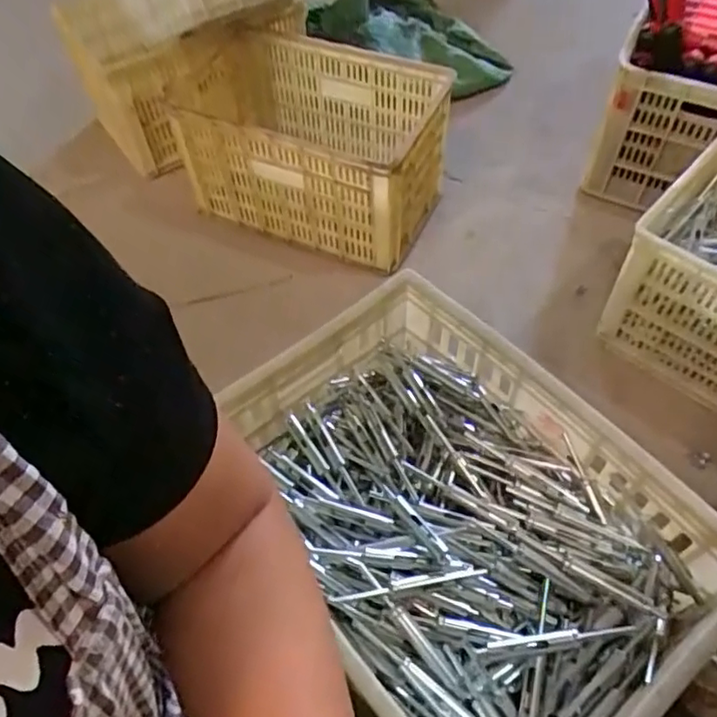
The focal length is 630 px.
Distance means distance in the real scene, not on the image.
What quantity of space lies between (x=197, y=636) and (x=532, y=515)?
0.476 m

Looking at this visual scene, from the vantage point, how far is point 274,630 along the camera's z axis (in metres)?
0.303

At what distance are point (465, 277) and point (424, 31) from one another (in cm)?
50.6

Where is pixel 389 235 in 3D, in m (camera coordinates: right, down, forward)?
(0.054, -0.214, 1.092)

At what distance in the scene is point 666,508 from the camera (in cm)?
64.9

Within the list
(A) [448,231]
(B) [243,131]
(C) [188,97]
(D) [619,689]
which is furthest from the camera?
(A) [448,231]

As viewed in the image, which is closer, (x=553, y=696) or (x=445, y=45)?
(x=553, y=696)

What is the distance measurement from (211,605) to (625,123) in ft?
3.860

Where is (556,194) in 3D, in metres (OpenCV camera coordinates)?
(0.387, -0.321, 1.229)

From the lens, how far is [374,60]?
1.076 m

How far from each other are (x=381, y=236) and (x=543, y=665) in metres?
0.721

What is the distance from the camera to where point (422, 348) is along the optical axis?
0.856 m

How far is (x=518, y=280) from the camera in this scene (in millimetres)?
1294

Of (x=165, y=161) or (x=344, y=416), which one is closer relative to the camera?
(x=344, y=416)

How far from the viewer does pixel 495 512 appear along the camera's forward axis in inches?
27.45

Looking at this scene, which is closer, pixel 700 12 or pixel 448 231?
pixel 700 12

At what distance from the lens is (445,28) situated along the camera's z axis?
1204 millimetres

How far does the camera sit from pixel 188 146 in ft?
3.750

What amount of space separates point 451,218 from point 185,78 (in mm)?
597

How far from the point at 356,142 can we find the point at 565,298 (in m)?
0.525

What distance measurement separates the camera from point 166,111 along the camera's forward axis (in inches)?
44.43

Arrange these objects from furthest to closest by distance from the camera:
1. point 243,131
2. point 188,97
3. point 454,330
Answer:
point 188,97
point 243,131
point 454,330

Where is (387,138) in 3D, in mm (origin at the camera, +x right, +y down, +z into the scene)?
(57, -431, 1233)
